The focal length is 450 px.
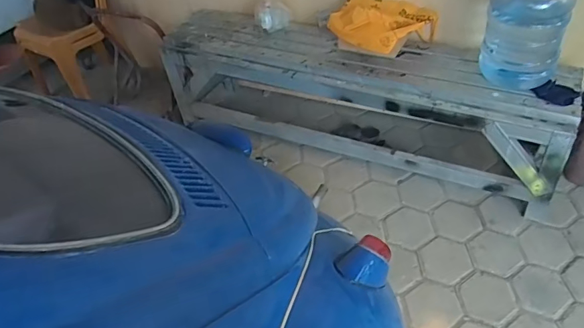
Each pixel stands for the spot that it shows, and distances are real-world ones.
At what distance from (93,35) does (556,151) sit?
7.203 feet

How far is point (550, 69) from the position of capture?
1.530m

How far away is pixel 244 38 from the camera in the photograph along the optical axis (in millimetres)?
2028

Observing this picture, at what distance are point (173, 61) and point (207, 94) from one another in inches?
17.68

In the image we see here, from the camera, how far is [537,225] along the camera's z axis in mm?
1748

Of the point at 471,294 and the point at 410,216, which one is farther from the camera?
the point at 410,216

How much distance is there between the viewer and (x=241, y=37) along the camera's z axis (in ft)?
6.642

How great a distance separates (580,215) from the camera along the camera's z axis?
1745 millimetres

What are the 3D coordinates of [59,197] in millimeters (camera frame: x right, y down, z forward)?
(-451, 65, 934)

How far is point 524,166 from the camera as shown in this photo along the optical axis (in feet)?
5.225

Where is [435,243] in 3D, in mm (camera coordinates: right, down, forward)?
(562, 312, 1746)

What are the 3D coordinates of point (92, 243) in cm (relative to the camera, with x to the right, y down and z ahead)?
(-24.2, 9.6, 58.2)

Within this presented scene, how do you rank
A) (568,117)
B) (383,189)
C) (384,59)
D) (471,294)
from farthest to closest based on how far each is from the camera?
(383,189)
(384,59)
(471,294)
(568,117)

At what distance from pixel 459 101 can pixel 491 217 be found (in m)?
0.532

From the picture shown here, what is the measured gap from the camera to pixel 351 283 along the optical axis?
3.413 feet

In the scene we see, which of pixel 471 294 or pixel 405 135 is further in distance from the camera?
pixel 405 135

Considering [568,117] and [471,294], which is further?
[471,294]

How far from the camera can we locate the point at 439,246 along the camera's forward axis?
173.9cm

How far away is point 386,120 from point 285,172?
1.838ft

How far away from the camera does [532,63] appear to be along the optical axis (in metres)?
1.470

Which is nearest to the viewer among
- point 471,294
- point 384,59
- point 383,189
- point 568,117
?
point 568,117

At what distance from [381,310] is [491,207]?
39.69 inches

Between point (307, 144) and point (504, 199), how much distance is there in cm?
92.7
